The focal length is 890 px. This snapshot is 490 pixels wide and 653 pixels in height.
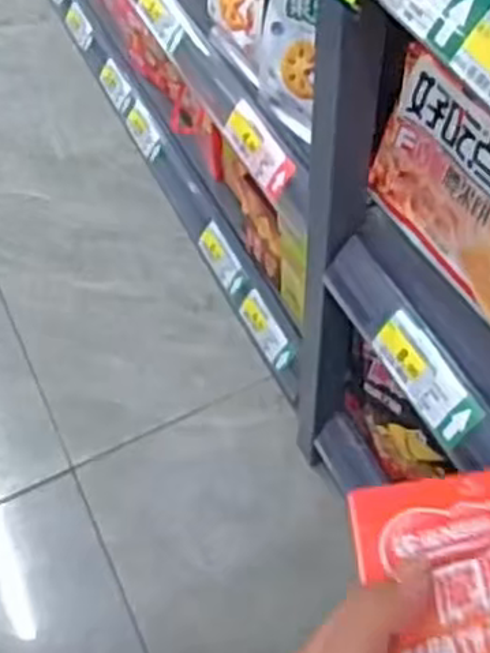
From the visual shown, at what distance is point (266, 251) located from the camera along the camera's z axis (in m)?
0.883

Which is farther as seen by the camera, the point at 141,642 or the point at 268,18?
the point at 141,642

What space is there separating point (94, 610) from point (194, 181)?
46.1cm

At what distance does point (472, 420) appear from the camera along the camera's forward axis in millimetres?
561

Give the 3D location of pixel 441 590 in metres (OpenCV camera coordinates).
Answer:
(0.071, 0.095, 0.339)

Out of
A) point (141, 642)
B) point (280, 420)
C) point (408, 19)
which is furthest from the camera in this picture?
point (280, 420)

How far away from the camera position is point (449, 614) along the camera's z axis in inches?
13.18

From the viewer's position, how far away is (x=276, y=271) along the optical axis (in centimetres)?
88.9

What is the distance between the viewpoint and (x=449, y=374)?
0.578 meters

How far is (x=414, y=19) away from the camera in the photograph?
408 mm

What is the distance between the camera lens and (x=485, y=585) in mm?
337

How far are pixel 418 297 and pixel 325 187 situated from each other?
9.9cm

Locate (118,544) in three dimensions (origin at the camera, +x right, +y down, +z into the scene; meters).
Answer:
(-0.125, 0.212, 0.896)

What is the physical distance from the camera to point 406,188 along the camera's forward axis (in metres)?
0.606

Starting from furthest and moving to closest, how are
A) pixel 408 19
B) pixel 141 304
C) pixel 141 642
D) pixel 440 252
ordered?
pixel 141 304, pixel 141 642, pixel 440 252, pixel 408 19

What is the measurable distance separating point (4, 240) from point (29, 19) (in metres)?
0.488

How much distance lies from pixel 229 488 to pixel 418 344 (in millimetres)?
385

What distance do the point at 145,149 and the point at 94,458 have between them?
377 mm

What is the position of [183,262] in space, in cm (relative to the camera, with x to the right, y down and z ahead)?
(-7.5, -7.9, 108.3)

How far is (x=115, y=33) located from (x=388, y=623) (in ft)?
3.164

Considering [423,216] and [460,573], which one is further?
[423,216]

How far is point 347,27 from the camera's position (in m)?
0.488

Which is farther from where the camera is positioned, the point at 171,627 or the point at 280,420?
the point at 280,420
